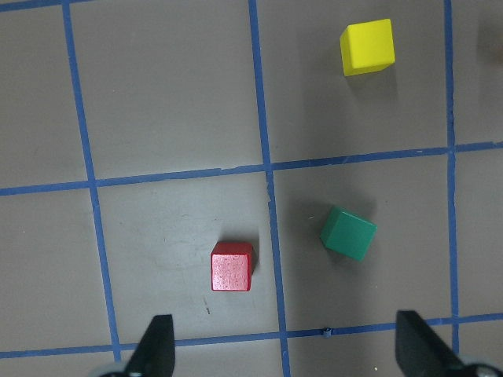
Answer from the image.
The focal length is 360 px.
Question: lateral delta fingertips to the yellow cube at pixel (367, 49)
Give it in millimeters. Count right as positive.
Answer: 116

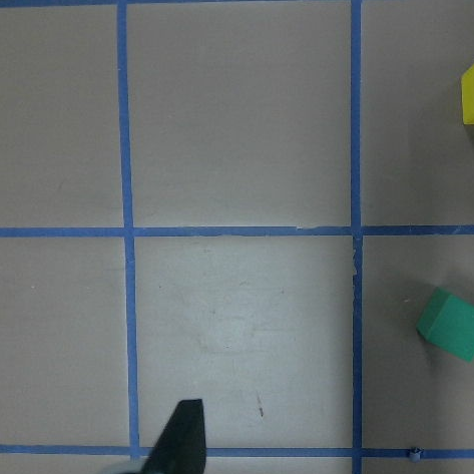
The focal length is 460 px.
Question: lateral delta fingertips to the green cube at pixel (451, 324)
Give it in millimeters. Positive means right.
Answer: 121

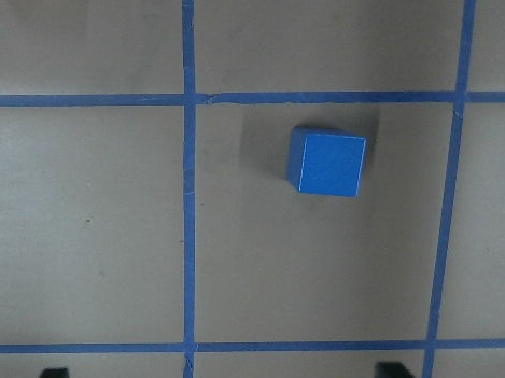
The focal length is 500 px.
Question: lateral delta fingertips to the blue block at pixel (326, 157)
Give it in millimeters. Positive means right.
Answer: 103

